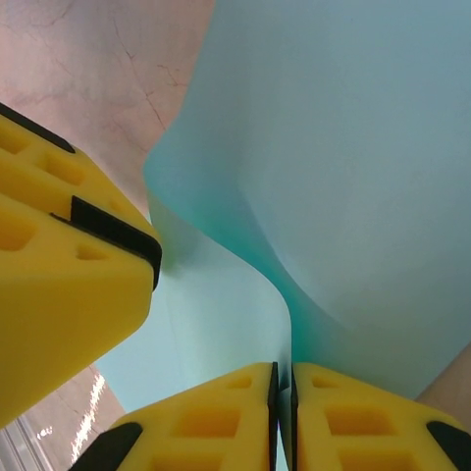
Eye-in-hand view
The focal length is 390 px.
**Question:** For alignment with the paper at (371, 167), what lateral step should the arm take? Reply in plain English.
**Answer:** Roughly 18 mm right for the paper at (371, 167).

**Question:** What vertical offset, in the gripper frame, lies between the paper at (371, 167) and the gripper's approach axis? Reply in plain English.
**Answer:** A correction of 50 mm up.

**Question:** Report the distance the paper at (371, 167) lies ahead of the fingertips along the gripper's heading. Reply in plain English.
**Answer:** 10 mm or so.

